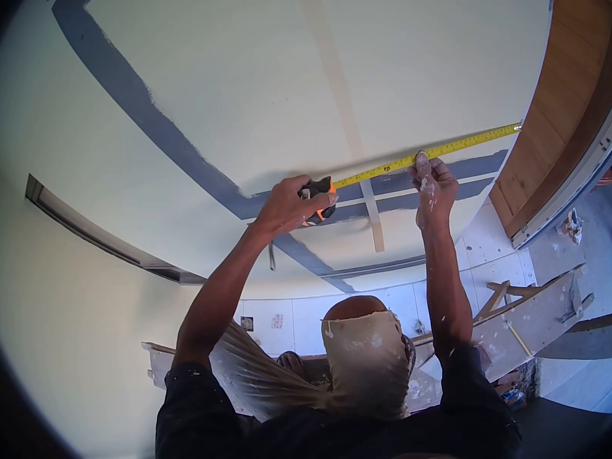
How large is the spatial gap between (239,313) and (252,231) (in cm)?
191.7

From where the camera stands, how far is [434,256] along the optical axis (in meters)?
0.340

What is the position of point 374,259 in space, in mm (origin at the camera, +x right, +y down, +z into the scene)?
(307, 139, 1029)

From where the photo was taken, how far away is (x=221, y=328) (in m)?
0.357

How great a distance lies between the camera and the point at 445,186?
12.95 inches

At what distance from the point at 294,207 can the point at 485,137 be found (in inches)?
14.23

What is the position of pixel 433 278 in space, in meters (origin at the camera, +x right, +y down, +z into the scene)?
(0.211, 0.091, 0.351)

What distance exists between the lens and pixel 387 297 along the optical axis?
5.389ft

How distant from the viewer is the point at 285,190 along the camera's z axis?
36.1 cm

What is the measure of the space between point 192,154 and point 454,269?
490 mm

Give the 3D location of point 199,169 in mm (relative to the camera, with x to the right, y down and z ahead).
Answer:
(-208, -108, 407)

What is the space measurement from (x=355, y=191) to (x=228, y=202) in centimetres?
28.6

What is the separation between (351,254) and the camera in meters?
0.949

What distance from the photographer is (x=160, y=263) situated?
1207mm

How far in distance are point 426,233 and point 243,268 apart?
0.292 m

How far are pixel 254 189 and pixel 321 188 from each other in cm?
17.2

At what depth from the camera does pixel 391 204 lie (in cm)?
53.5

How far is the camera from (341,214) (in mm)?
580
